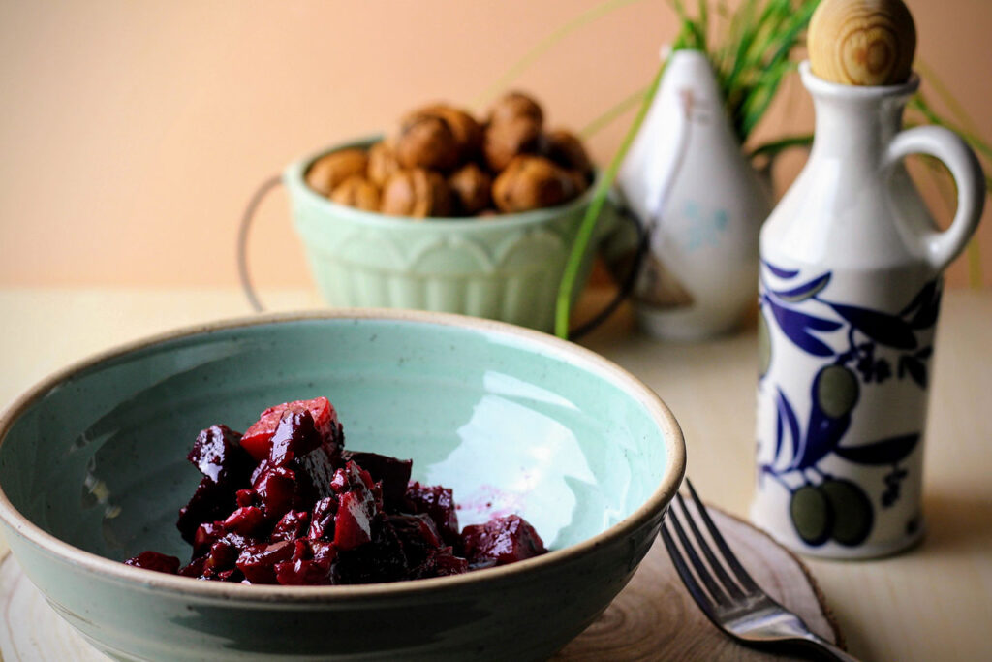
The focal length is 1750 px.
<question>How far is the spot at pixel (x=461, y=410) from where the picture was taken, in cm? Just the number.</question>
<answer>57.8</answer>
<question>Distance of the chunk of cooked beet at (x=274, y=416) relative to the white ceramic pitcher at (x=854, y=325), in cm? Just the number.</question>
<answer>20.4</answer>
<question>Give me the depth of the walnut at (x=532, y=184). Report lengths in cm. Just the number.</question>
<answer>75.4</answer>
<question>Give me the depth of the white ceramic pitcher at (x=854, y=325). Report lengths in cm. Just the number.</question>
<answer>59.8</answer>
